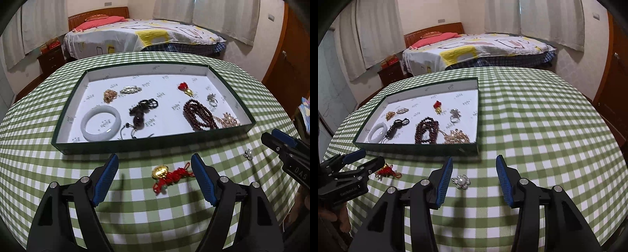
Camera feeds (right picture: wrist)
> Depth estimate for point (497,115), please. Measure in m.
0.235 m
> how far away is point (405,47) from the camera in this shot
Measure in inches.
62.6 in
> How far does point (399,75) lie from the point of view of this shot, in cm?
169.3 cm
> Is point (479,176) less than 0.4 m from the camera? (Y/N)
Y
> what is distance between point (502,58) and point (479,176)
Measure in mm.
803 mm
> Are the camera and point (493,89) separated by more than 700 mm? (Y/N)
N
